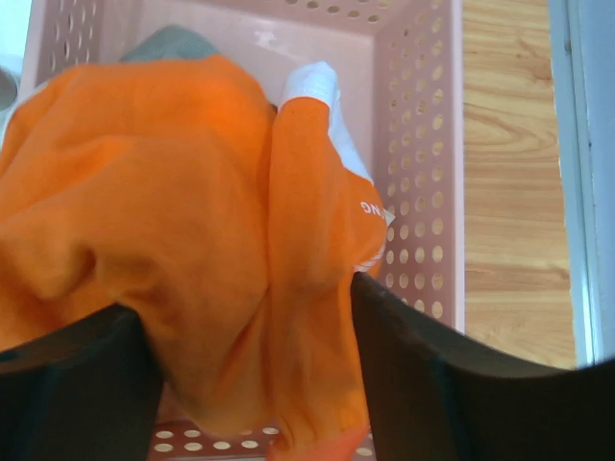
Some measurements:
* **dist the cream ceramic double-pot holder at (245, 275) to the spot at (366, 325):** cream ceramic double-pot holder not visible
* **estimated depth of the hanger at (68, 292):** hanger not found
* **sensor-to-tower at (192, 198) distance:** not in frame
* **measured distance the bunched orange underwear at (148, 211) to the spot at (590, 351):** 0.430 metres
